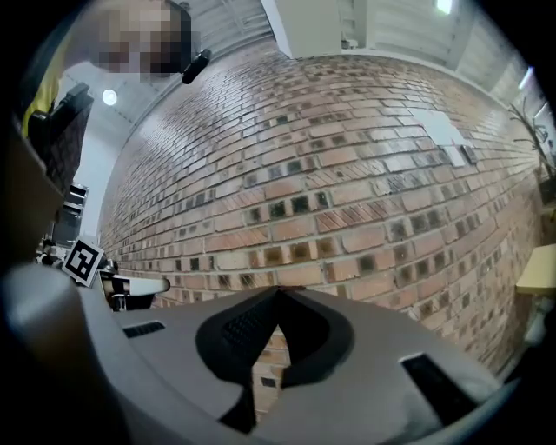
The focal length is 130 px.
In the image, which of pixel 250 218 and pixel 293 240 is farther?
pixel 250 218

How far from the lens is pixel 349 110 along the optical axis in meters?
0.37

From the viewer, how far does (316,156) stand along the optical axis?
14.51 inches

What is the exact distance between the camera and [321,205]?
0.34m

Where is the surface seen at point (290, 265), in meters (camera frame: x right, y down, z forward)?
(0.028, 0.116, 0.324)

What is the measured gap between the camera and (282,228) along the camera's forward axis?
1.151 ft

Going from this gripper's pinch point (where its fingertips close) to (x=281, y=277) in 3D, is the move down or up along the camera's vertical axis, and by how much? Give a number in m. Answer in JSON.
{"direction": "down", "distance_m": 0.096}

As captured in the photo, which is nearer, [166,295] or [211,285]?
[211,285]

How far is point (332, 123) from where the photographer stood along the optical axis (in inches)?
14.92

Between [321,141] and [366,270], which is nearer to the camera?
[366,270]

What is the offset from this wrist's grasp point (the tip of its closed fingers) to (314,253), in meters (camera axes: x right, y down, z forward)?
(0.095, 0.029, 0.208)

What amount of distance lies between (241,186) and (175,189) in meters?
0.40

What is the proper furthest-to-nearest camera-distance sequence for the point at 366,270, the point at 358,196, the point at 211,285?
the point at 211,285, the point at 358,196, the point at 366,270

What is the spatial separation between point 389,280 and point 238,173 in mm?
551

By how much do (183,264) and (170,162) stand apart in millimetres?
627

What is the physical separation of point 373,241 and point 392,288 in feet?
0.44

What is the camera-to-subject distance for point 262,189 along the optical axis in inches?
15.43

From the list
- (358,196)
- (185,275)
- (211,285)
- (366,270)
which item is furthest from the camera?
(185,275)

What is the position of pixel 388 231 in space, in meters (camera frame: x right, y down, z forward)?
(0.276, 0.028, 0.274)

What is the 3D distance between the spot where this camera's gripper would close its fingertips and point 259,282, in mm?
261

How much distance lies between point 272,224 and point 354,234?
0.706 feet

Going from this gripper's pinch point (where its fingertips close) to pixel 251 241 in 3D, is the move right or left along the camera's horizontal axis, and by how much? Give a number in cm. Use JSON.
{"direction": "left", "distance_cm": 7.3}

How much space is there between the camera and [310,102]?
42.8 centimetres

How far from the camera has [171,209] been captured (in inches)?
20.08

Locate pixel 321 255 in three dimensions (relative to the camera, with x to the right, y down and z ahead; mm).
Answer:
(105, 86, 309)

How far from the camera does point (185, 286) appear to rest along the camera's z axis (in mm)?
403

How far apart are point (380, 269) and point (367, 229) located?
0.11 m
